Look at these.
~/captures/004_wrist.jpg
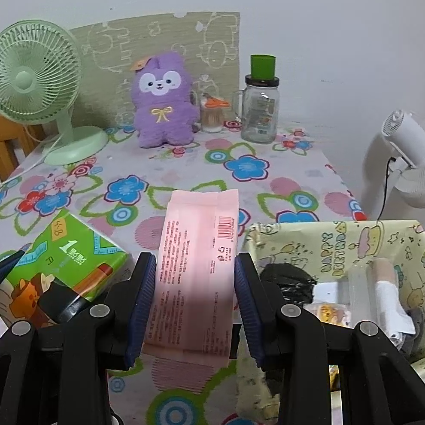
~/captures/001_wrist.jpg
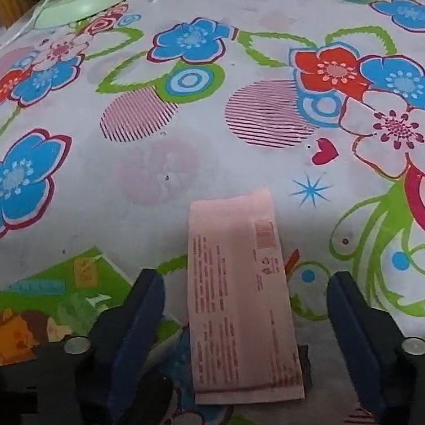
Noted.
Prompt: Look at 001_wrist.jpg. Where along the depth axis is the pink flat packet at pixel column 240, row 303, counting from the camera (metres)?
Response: roughly 0.126 metres

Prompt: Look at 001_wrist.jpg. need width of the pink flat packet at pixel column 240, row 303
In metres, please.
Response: roughly 0.039 metres

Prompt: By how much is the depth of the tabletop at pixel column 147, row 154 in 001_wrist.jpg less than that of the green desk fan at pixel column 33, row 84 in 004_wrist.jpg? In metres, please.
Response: 0.192 metres

